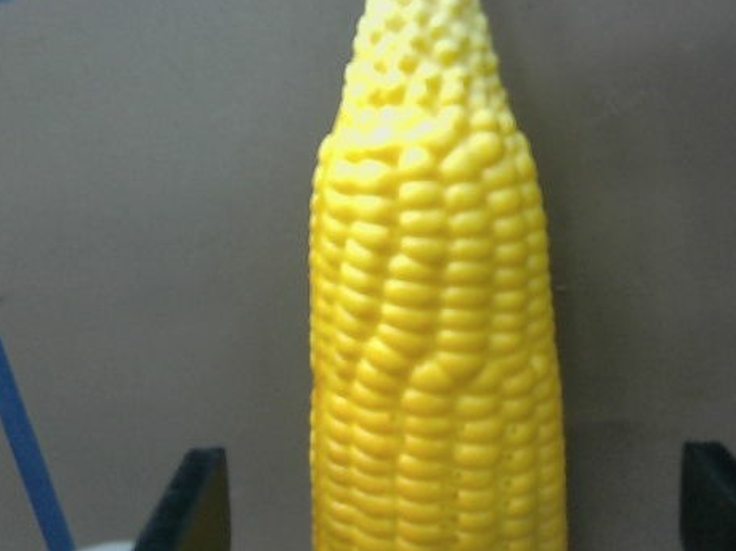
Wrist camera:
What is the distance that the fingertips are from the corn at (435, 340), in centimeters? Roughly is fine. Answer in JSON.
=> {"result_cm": 6}
